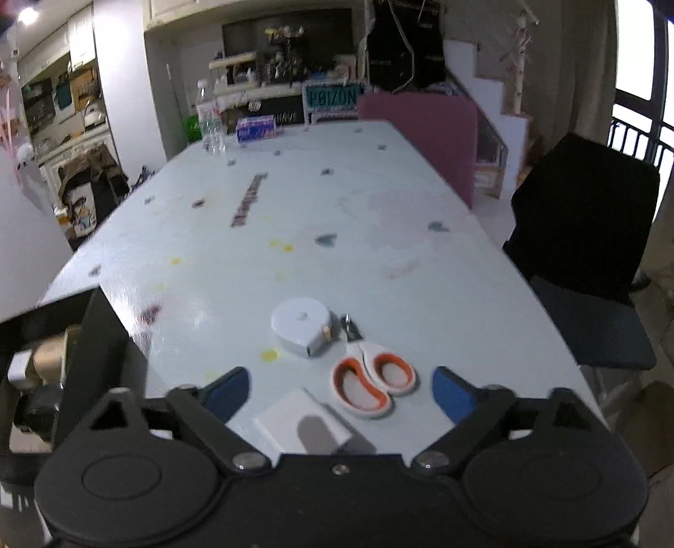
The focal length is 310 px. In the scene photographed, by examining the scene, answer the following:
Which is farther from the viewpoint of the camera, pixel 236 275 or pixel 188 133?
pixel 188 133

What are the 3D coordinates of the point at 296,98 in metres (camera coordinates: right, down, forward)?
(-0.293, -1.195, 1.657)

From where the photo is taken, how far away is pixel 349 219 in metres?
0.423

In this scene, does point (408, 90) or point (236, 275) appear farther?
point (408, 90)

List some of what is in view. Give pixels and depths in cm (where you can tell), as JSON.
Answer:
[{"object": "pink chair", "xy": [426, 131], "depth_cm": 156.1}, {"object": "round white tape measure", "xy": [301, 327], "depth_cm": 25.6}, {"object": "tissue pack", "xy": [255, 129], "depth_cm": 80.7}, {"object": "black chair", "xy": [586, 236], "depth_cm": 65.5}, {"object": "water bottle", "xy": [211, 122]}, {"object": "box", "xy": [105, 337], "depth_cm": 22.3}]

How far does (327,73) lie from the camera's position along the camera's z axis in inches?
64.78

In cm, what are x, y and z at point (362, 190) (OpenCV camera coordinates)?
(2.9, -16.6, 49.5)

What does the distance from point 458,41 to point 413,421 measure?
2072 millimetres

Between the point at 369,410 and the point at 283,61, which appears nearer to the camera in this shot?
the point at 369,410

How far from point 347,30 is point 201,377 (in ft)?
7.673

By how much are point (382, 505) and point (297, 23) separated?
244.0cm

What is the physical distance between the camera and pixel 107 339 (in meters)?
0.225

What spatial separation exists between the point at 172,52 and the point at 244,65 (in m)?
0.671

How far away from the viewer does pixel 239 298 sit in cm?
31.1

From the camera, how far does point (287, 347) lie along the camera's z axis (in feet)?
0.837

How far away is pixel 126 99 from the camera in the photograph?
1415mm

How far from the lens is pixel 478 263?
1.103 feet

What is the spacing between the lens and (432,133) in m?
1.569
